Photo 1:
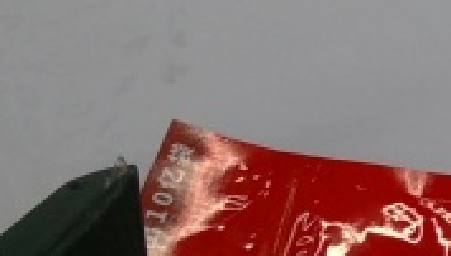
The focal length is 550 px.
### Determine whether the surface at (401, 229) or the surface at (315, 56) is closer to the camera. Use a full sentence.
When the surface at (401, 229) and the surface at (315, 56) are compared by distance to the camera, the closer is the surface at (401, 229).

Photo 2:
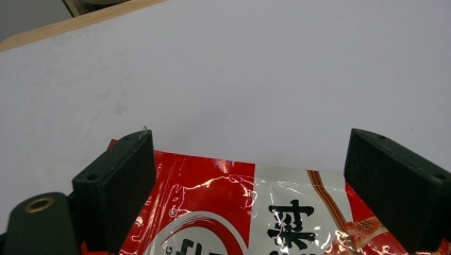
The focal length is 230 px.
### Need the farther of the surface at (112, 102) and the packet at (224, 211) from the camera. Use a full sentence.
Of the surface at (112, 102) and the packet at (224, 211), the more remote from the camera is the surface at (112, 102).

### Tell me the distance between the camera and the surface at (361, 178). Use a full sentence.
Along the camera's viewing axis, the surface at (361, 178) is 88 mm out.

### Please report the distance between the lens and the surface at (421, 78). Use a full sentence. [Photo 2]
Looking through the camera, the surface at (421, 78) is about 215 mm away.

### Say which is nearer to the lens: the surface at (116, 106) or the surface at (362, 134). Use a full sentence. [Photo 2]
Of the surface at (116, 106) and the surface at (362, 134), the camera is closer to the surface at (362, 134).

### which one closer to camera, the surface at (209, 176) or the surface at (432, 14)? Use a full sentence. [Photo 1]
Measured from the camera, the closer of the surface at (209, 176) and the surface at (432, 14) is the surface at (209, 176).

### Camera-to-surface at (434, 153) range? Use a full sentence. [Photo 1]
The surface at (434, 153) is at a depth of 194 mm.

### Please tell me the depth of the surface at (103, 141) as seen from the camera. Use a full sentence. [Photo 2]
The camera sees the surface at (103, 141) at a depth of 195 mm.

